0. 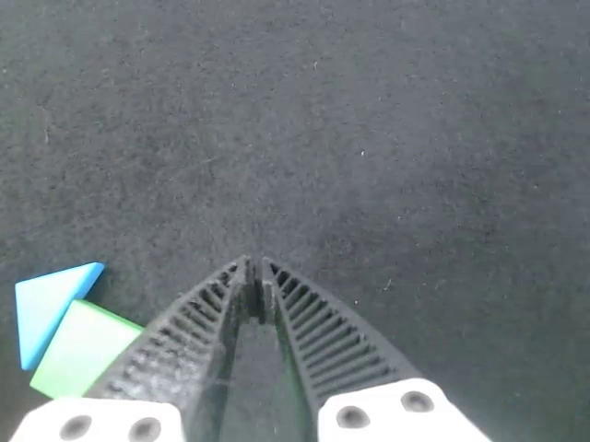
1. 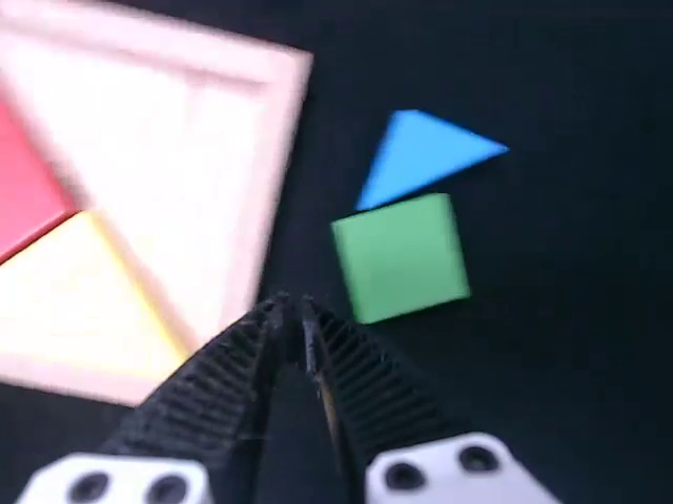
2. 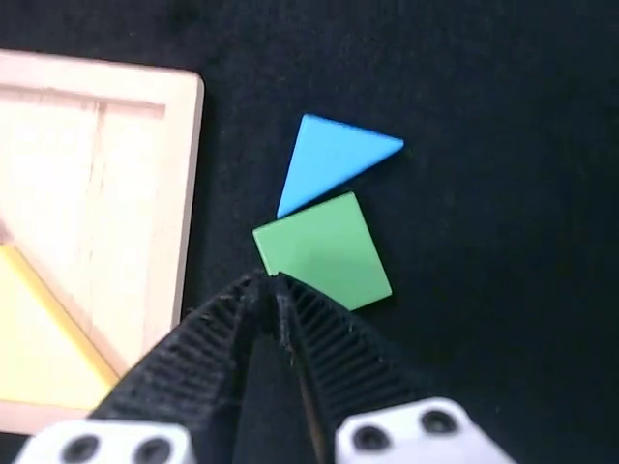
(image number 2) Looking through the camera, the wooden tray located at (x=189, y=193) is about 148 millimeters away.
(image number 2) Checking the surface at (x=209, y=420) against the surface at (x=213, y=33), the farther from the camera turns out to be the surface at (x=213, y=33).
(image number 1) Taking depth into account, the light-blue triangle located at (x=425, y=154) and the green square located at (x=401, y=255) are 34 millimeters apart.
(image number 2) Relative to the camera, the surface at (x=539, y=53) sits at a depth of 151 millimeters.
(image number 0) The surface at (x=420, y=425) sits 72 millimeters from the camera.
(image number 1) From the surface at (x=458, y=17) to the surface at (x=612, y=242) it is 92 millimeters.
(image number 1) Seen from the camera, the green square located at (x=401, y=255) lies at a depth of 158 millimeters.
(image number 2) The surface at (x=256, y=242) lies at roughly 150 millimeters from the camera.
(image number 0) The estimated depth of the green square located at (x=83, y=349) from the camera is 162 millimeters.
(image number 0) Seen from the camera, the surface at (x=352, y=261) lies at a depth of 167 millimeters.
